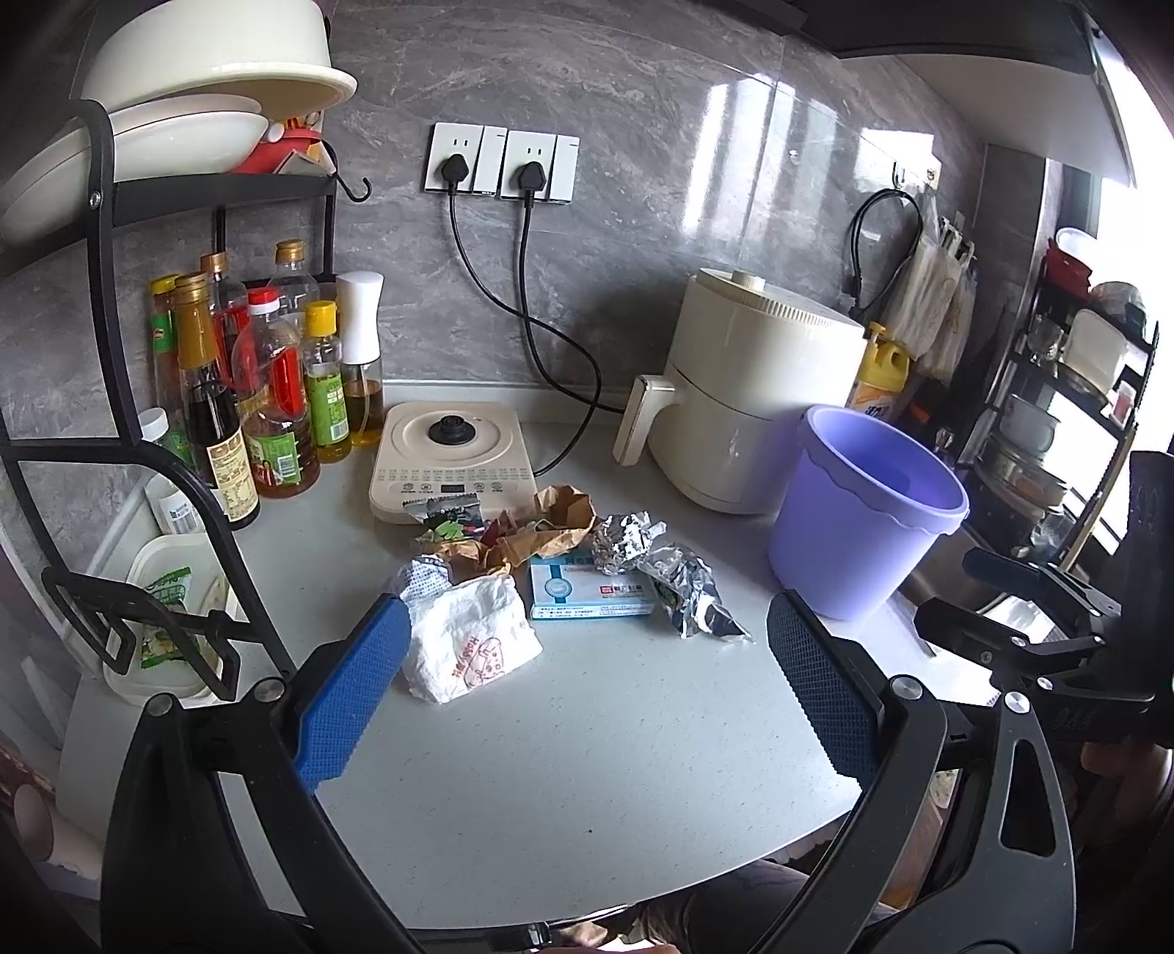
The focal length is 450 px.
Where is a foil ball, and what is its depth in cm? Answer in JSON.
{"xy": [624, 540], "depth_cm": 36.9}
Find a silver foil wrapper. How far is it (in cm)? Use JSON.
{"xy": [690, 599], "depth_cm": 34.6}
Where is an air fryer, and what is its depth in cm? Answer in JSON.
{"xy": [756, 404], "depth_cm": 43.9}
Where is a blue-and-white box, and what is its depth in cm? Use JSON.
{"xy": [591, 599], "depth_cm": 36.0}
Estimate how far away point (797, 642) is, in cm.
9.2
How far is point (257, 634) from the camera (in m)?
0.209
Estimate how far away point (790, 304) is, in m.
0.412
